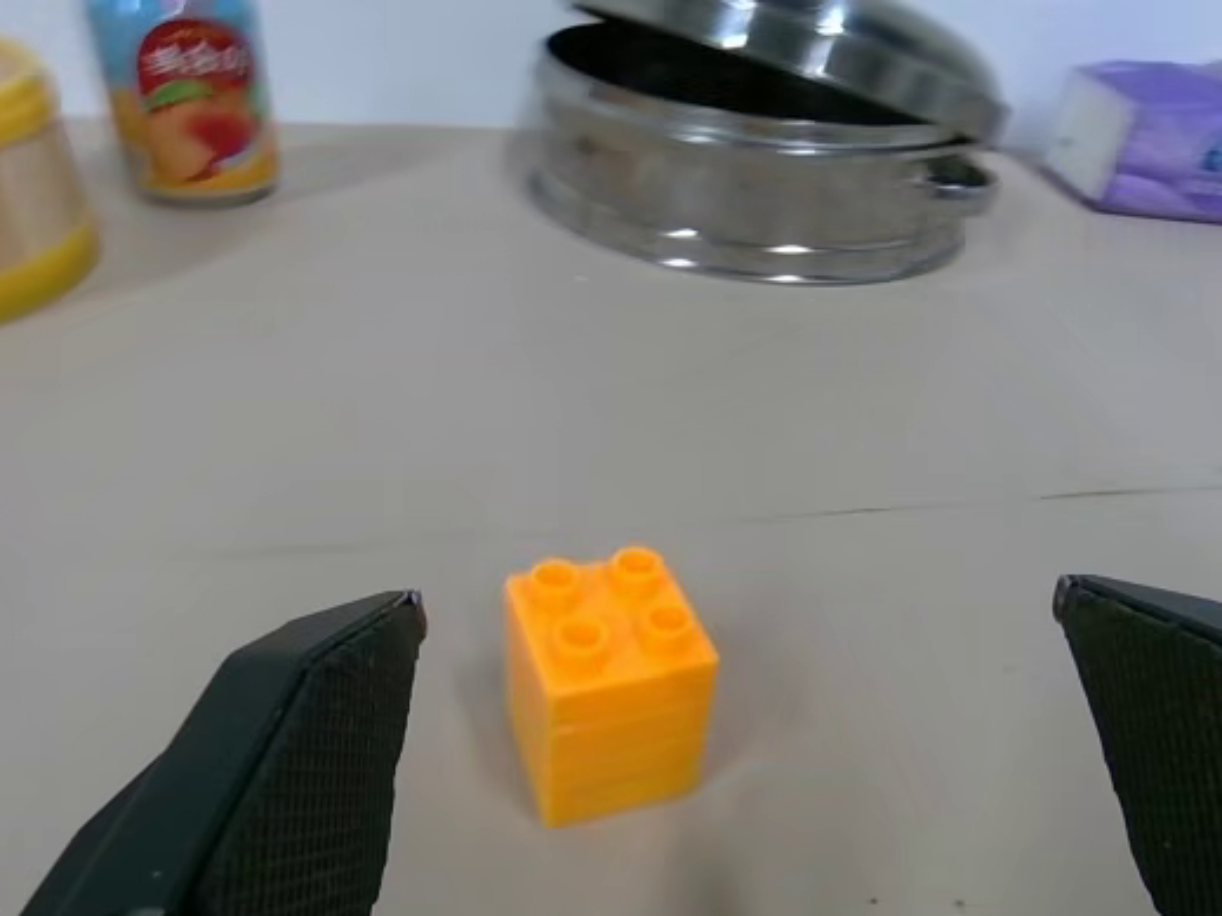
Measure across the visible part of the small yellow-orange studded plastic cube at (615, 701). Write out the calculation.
Physical span ~ 4.8 cm
Edge pixels: (595, 562), (631, 809)
Apparent span = sqrt((631 - 595)**2 + (809 - 562)**2) = 250 px
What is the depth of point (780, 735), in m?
0.197
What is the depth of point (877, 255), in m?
0.399
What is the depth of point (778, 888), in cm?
17.1
